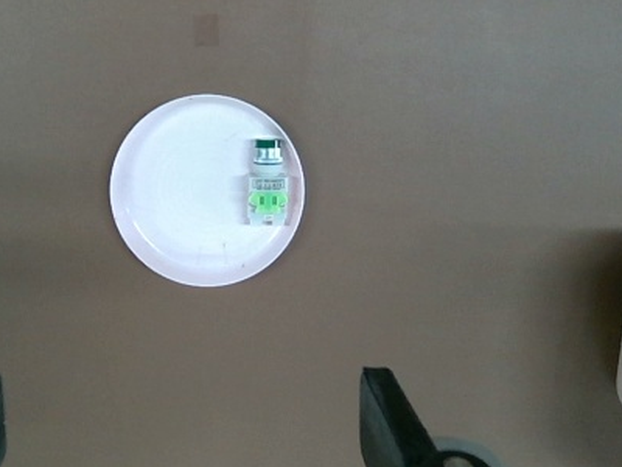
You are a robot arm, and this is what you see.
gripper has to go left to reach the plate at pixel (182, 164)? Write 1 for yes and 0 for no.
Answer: 1
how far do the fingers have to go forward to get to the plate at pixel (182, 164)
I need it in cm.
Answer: 42.2 cm ahead.
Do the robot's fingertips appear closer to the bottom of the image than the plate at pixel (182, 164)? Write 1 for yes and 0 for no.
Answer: 1.
